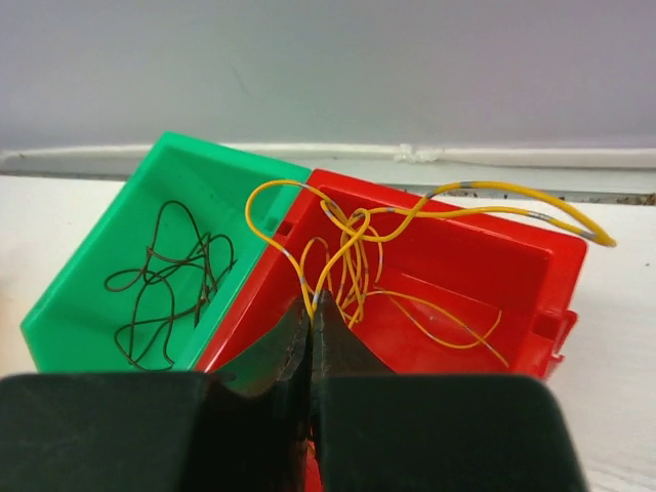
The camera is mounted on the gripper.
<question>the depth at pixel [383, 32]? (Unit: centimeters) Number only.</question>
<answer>21.6</answer>
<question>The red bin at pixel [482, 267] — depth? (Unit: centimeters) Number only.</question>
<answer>17.1</answer>
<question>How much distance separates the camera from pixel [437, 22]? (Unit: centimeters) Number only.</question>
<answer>20.2</answer>
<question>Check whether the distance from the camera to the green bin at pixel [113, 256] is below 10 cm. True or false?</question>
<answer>false</answer>
